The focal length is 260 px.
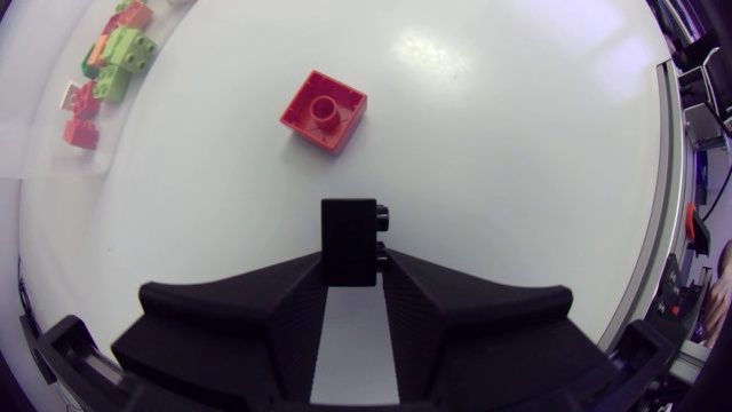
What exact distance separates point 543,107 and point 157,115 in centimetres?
27.9

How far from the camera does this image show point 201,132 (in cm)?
14.6

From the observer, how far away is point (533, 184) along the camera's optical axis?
0.443ft

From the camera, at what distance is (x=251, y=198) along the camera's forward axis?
14.2 cm

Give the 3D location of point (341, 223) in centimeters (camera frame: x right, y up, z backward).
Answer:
(-0.5, -1.4, -9.5)

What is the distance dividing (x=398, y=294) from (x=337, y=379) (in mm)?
106

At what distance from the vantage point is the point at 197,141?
146 mm

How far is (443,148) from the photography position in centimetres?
13.9

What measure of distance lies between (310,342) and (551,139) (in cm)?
18.0

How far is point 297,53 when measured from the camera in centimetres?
14.6

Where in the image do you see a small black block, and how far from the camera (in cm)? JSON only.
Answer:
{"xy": [349, 230], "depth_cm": 9.5}

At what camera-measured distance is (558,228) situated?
0.435 feet

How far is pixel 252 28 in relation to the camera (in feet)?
0.490

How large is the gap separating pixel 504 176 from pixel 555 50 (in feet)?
0.408

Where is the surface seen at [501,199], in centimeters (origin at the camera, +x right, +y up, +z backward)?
(8.6, -0.8, -13.6)
